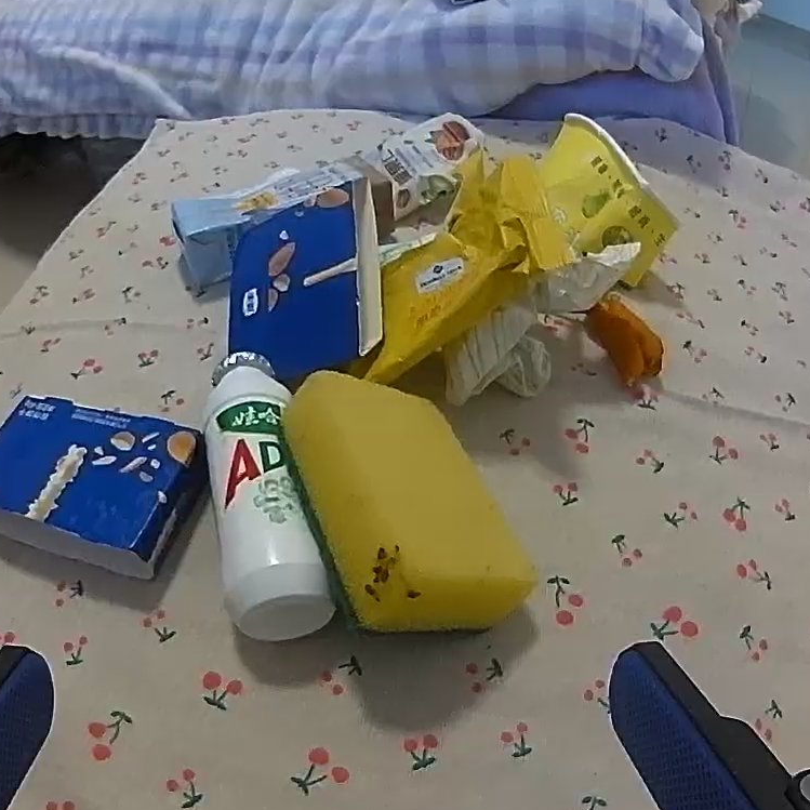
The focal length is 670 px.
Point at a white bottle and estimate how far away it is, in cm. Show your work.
Position in the image: (259, 498)
Edge pixels: (214, 507), (300, 488)
Size in the image = sqrt((300 - 214)^2 + (507 - 488)^2) = 88 px
Real size ≈ 2.9 cm
Distance from the camera = focal length * real size / size in the image = 670 * 2.9 / 88 = 22.1 cm
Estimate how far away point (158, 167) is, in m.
0.49
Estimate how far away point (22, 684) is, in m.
0.10
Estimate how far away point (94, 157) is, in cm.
105.8
